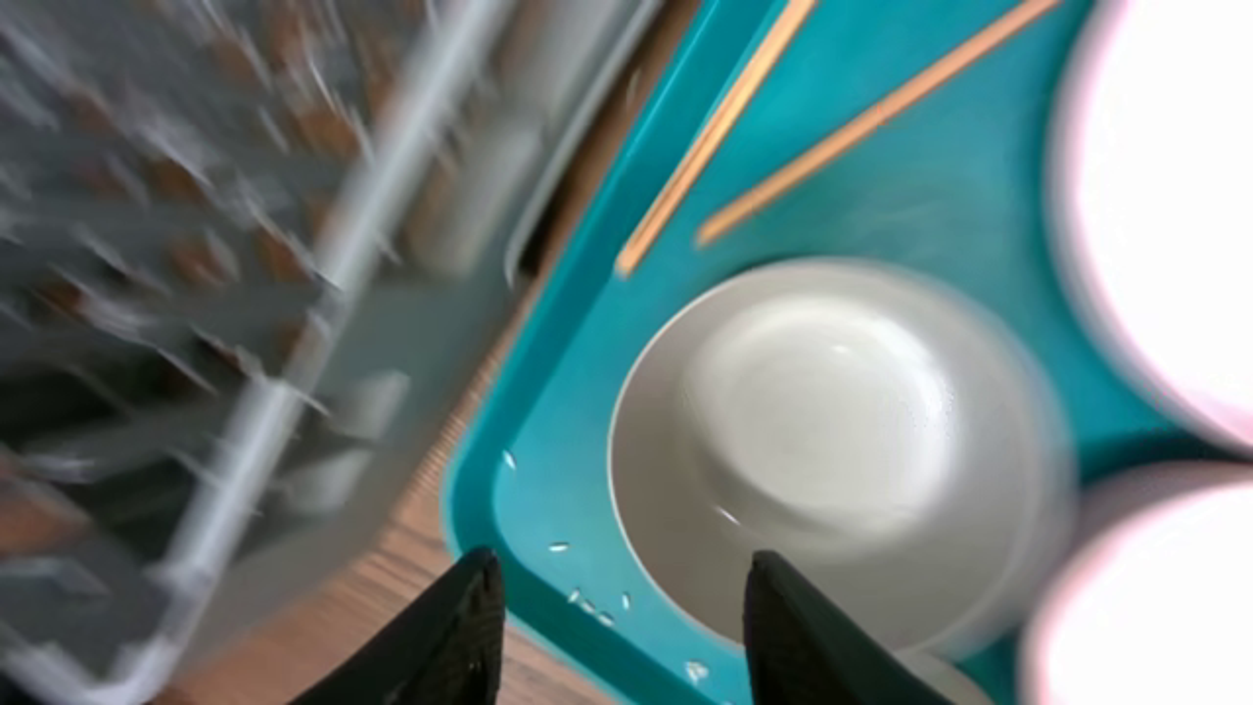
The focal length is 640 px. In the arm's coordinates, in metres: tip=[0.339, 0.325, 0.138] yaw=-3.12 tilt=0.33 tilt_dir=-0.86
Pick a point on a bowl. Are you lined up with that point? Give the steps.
Bowl: pixel (836, 431)
Where the gripper would land: (701, 391)
Offset right in the image ≈ 0.046 m
Offset up in the image ≈ -0.013 m
Image right, in the arm's axes = (cos(yaw), sin(yaw)) = (cos(-3.12), sin(-3.12)) = (-1.000, -0.022)
Image up, in the arm's axes = (-sin(yaw), cos(yaw)) = (0.022, -1.000)
Move = offset right * image right + offset up * image up = 0.046 * (-1.000, -0.022) + (-0.013) * (0.022, -1.000) = (-0.046, 0.012) m
New position = tip + move = (0.339, 0.325) + (-0.046, 0.012) = (0.293, 0.337) m
Length of the move = sqrt((-0.046)^2 + 0.012^2) = 0.048 m
Lined up (within 0.02 m)? 0.048 >= 0.02, so no
